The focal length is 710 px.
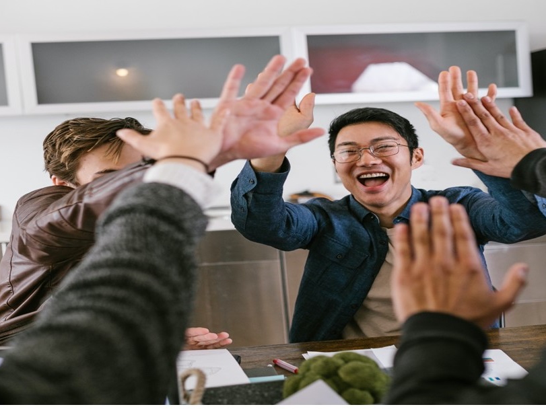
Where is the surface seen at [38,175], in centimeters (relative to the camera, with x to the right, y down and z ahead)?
(-142, -17, 433)

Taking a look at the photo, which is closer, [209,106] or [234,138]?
[234,138]

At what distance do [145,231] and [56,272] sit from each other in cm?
94

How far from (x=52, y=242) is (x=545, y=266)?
10.5ft

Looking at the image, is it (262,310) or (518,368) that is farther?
(262,310)

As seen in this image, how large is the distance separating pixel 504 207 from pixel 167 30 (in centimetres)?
248

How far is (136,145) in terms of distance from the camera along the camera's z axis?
1028mm

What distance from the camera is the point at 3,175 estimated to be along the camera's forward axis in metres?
4.33

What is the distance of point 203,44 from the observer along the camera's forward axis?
13.0 ft

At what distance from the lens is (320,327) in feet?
6.75

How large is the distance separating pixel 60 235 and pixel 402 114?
10.9 feet

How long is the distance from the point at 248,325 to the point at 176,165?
9.52ft

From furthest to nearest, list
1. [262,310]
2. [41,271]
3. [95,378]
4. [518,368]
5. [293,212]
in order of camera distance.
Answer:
[262,310] > [293,212] > [41,271] > [518,368] > [95,378]

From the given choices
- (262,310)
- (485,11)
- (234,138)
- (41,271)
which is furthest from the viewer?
(485,11)

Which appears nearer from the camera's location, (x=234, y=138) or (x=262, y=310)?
(x=234, y=138)

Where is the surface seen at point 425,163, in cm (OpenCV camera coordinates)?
(97, -26, 447)

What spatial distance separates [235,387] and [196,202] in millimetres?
571

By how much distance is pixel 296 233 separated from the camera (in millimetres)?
2085

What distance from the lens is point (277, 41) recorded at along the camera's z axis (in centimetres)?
397

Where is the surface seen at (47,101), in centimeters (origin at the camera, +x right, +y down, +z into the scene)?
(-124, -57, 393)

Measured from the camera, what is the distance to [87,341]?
729mm

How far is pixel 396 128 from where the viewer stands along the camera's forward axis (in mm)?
2269

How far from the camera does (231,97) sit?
1154 mm
